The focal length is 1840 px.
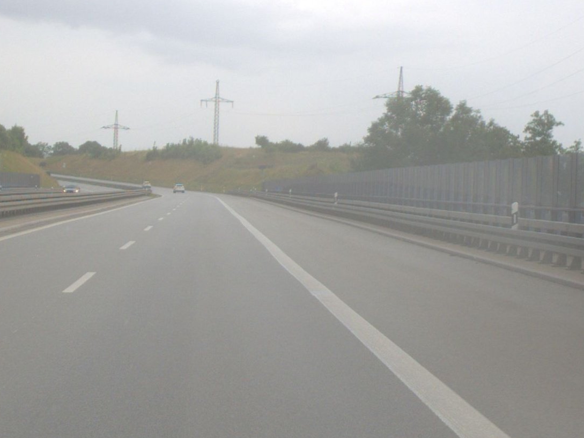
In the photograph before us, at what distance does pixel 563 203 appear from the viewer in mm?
42204

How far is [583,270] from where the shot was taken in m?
32.0

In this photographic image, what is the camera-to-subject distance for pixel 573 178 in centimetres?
4084

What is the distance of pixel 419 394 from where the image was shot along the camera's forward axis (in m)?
13.7

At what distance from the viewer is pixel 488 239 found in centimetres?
4461

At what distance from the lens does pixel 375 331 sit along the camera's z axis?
63.2ft

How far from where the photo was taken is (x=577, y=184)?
40.9 metres
